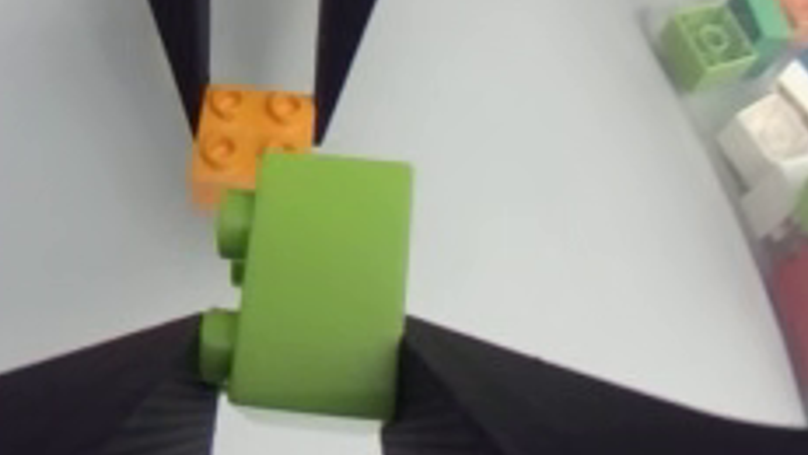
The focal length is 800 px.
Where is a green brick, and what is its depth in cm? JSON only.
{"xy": [320, 288], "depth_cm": 9.3}
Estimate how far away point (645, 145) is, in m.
0.308
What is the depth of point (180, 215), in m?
0.269
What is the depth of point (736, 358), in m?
0.259
